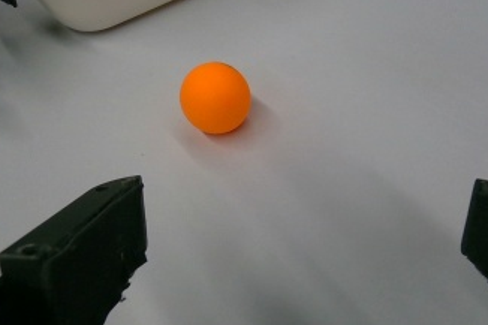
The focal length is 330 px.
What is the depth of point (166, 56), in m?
0.248
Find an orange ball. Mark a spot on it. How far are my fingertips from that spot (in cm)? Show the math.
Where the fingertips would meet: pixel (296, 180), depth ≈ 11.2 cm
Orange ball: pixel (214, 89), depth ≈ 17.2 cm
Ahead = object depth - fingertip depth = 17.2 - 11.2 = 6.0 cm
Right of the fingertips ≈ -3.8 cm
Down from the fingertips ≈ -4.5 cm
Total distance = sqrt(ahead^2 + right^2 + down^2) = sqrt(6.0^2 + (-3.8)^2 + (-4.5)^2) = 8.4 cm
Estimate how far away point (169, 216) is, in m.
0.166
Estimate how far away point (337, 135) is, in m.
0.192
